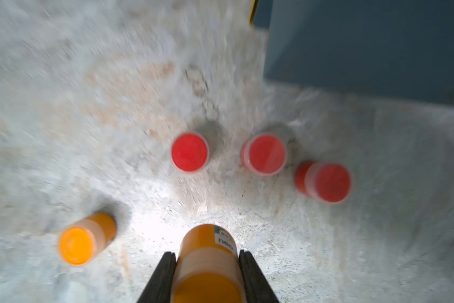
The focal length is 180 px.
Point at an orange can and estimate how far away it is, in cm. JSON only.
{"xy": [86, 236], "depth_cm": 14.8}
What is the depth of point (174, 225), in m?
0.181
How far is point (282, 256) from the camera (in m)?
0.179
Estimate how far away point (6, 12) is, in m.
0.185
